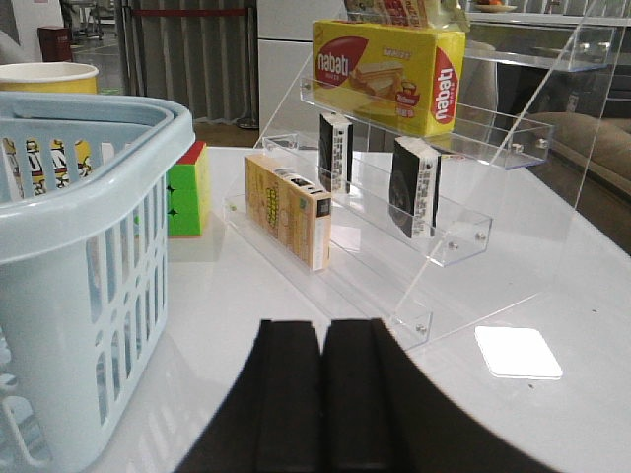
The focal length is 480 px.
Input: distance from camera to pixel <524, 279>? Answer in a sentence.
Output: Its depth is about 510 mm.
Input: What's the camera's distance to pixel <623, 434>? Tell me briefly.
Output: Somewhere near 330 mm.
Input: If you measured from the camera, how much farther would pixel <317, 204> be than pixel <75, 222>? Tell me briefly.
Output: 271 mm farther.
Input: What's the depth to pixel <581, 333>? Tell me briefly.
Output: Looks like 429 mm.
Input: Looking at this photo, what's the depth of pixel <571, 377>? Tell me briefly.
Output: Depth: 378 mm.
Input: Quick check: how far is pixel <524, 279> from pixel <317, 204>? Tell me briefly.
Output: Roughly 233 mm in a straight line.
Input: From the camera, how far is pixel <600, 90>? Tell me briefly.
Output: About 402 mm.
